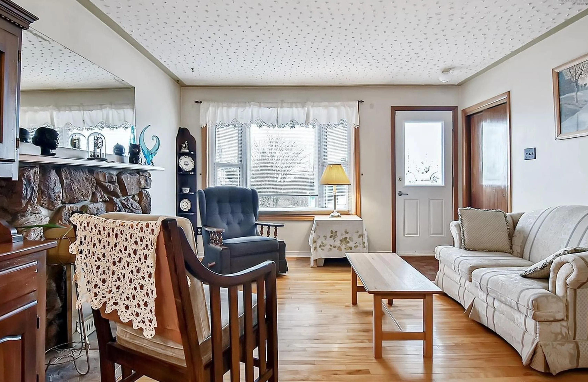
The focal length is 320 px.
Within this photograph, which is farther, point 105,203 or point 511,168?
point 511,168

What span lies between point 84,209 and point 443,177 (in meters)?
4.34

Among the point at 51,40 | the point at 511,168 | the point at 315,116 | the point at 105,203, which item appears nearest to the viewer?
the point at 51,40

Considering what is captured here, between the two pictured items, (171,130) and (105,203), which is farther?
(171,130)

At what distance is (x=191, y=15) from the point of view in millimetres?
2536

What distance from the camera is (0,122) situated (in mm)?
1231

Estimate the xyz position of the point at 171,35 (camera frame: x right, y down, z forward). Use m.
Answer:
(-1.12, -1.42, 2.88)

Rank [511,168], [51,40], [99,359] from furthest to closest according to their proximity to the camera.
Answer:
[511,168] → [51,40] → [99,359]

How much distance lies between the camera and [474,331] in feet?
7.66

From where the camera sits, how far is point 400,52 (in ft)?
11.0

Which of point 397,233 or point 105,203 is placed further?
point 397,233

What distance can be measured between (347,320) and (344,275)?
1.19 m

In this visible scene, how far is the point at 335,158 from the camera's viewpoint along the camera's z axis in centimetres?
464

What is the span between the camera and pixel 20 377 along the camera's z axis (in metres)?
1.17

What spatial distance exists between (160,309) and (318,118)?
3726 mm

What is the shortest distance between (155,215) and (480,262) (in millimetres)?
2473

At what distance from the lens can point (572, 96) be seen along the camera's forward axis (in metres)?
2.79

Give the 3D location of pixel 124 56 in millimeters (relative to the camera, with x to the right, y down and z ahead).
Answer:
(-1573, -1245, 2910)

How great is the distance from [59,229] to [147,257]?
36.8 inches

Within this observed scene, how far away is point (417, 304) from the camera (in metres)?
2.80

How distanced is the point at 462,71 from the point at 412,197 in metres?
1.72

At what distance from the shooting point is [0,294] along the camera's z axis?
3.49 feet

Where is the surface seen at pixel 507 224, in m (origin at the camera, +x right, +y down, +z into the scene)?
(1.95, 0.31, 3.03)
